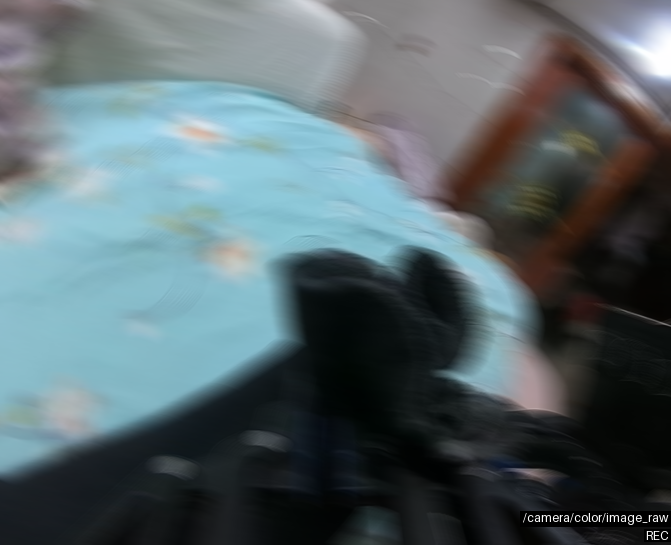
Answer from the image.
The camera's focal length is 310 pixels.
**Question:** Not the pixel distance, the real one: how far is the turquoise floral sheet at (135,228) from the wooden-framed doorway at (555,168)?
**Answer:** 2.63 meters

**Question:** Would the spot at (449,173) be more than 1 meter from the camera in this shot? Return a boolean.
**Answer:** true

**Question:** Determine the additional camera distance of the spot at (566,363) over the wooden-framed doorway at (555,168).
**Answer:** 0.62 meters

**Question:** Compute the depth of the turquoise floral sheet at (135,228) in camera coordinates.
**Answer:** 0.24 meters

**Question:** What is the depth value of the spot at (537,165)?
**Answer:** 1.93 meters

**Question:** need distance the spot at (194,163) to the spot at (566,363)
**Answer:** 3.58 meters

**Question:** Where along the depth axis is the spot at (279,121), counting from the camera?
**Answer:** 0.53 meters

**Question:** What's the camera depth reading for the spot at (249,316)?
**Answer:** 0.25 meters

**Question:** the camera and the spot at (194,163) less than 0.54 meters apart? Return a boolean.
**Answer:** true

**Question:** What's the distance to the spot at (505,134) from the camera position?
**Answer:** 1.72 meters

